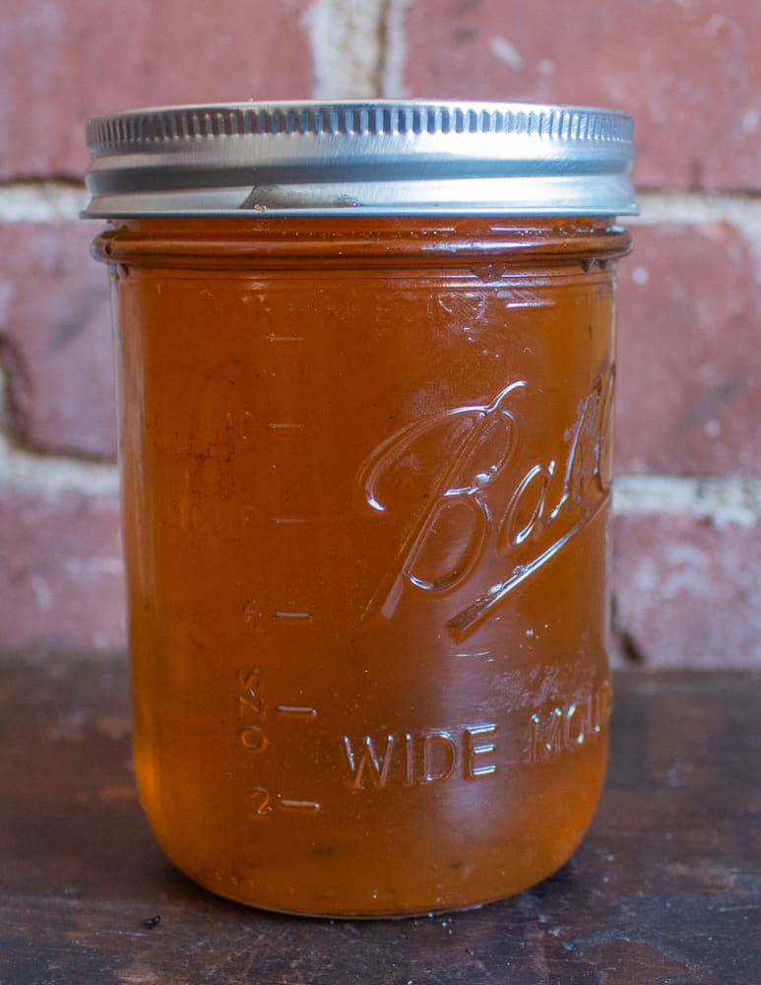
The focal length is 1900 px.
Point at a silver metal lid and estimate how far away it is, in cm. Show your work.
Location: (359, 160)
Edges: (92, 164), (631, 156)
Size in pixels = √((631 - 92)² + (164 - 156)²) = 539 px
Actual size ≈ 8.3 cm
Distance = focal length · actual size / size in pixels = 1900 · 8.3 / 539 = 29.3 cm
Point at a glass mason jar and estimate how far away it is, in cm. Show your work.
Location: (364, 487)
Edges: (358, 108), (376, 912)
Size in pixels = √((376 - 358)² + (912 - 108)²) = 804 px
Actual size ≈ 13.0 cm
Distance = focal length · actual size / size in pixels = 1900 · 13.0 / 804 = 30.7 cm
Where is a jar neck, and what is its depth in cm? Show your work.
Location: (361, 239)
Edges: (94, 243), (629, 239)
Size in pixels = √((629 - 94)² + (243 - 239)²) = 535 px
Actual size ≈ 8.4 cm
Distance = focal length · actual size / size in pixels = 1900 · 8.4 / 535 = 29.8 cm
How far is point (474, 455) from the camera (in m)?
0.305
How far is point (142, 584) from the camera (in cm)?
32.9
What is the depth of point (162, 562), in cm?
32.0
